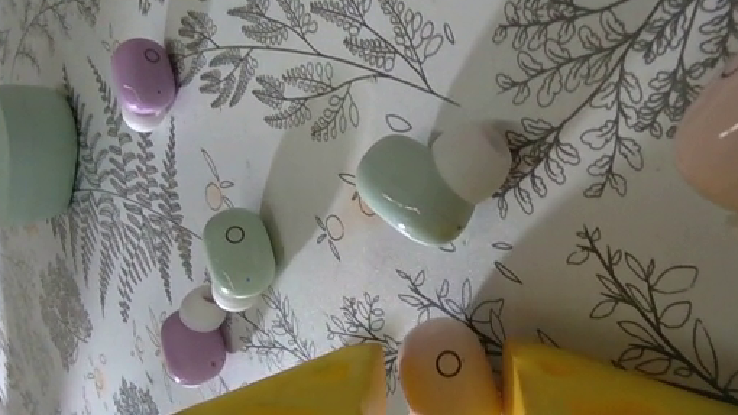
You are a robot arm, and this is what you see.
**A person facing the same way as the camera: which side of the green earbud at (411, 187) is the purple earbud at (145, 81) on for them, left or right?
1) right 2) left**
2)

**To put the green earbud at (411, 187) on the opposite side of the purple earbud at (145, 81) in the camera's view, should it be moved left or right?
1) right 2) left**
2)

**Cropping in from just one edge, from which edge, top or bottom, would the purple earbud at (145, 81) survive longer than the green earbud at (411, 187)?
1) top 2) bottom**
2)

